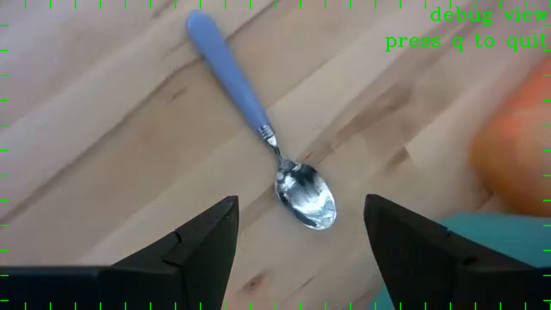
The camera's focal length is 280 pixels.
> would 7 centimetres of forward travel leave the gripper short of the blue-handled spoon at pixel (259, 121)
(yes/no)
Yes.
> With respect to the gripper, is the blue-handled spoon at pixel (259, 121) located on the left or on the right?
Relative to the gripper, the blue-handled spoon at pixel (259, 121) is on the left.
